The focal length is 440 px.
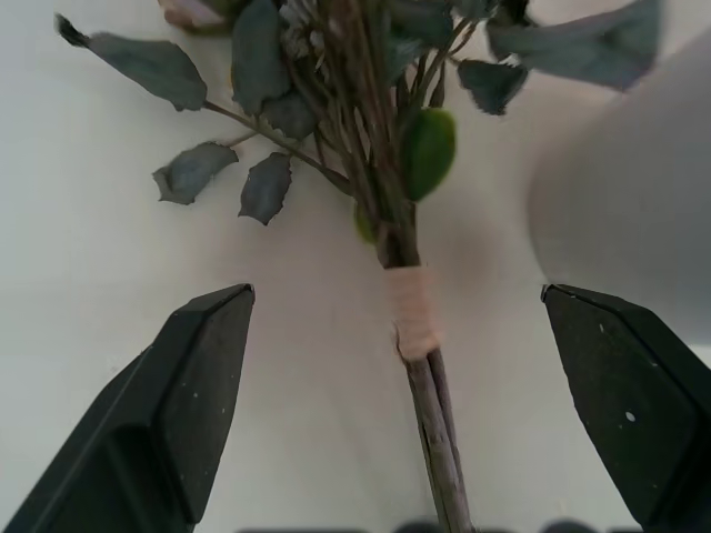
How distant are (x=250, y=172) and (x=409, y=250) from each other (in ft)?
0.180

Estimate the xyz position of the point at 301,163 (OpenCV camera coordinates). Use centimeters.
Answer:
(-1.9, -3.7, 15.3)

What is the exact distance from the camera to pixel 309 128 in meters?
0.135

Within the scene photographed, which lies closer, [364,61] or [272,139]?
[364,61]

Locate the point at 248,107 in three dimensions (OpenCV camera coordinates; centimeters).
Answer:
(-3.3, -5.0, 13.5)

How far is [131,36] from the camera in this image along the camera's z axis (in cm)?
15.3

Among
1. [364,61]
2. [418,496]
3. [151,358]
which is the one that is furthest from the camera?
[418,496]

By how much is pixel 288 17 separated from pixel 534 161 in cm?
9.1

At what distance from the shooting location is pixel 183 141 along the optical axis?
6.03 inches

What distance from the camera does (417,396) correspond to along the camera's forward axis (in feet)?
0.393

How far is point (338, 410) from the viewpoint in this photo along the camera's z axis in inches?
5.62

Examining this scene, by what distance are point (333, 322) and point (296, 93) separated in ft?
0.238

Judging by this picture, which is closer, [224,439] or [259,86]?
[224,439]

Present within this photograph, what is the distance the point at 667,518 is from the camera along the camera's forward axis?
0.209ft

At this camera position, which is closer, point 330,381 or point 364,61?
point 364,61

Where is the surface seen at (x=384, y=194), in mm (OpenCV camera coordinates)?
(8, -20, 118)

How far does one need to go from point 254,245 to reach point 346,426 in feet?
0.222

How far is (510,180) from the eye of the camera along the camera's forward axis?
0.149m

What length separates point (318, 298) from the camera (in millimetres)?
146

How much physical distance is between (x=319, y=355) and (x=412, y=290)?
45mm

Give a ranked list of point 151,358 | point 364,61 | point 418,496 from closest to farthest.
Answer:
point 151,358 < point 364,61 < point 418,496

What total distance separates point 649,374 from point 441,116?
88 millimetres

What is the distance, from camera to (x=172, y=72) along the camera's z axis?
13.3cm
